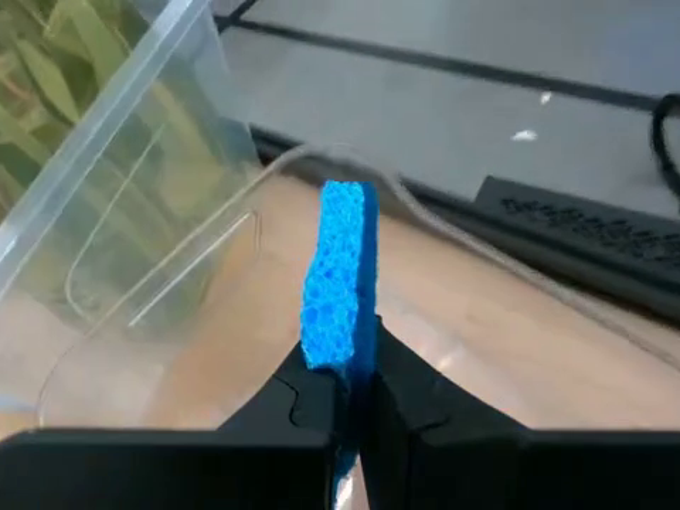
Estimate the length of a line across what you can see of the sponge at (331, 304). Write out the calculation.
True size ≈ 1.4 cm
Endpoints: (302, 304), (374, 304)
Size in the image = 374 − 302 = 72 px
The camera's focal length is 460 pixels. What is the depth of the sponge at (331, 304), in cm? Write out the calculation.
Depth = focal length × true size ÷ size in the image = 460 × 1.4 ÷ 72 = 8.9 cm
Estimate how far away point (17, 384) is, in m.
0.183
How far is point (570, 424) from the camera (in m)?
0.211
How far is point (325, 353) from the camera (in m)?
0.077
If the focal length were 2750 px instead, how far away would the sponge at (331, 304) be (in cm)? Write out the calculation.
Depth = focal length × true size ÷ size in the image = 2750 × 1.4 ÷ 72 = 53.5 cm
